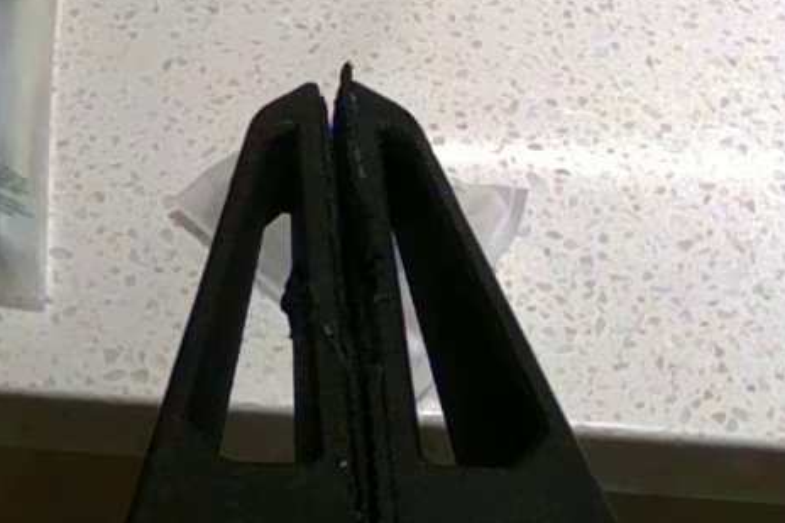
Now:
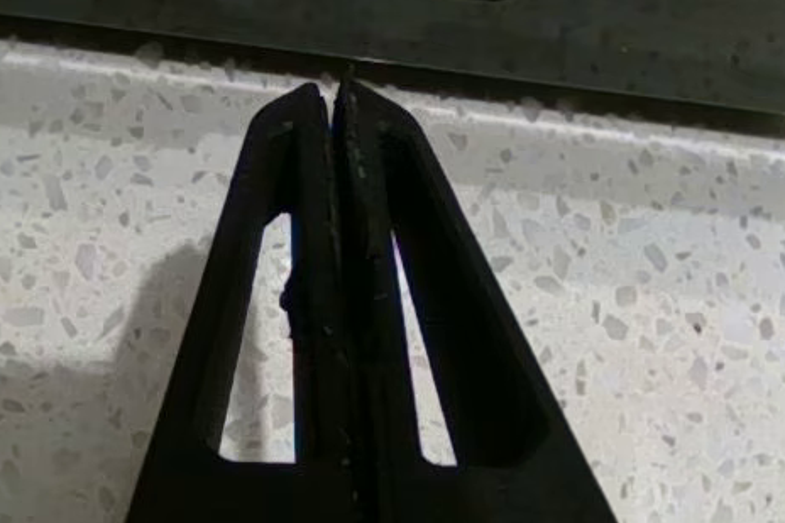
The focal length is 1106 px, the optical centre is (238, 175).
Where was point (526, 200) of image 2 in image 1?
out of view
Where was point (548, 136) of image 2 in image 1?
out of view
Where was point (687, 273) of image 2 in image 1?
out of view
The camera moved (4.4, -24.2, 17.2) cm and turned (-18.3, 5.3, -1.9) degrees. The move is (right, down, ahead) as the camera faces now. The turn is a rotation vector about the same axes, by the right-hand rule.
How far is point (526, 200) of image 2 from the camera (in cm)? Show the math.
Same point in image 1: out of view, so can't triangulate
Estimated depth ≈ 21.3 cm
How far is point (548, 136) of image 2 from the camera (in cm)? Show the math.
Same point in image 1: out of view, so can't triangulate
Estimated depth ≈ 21.8 cm
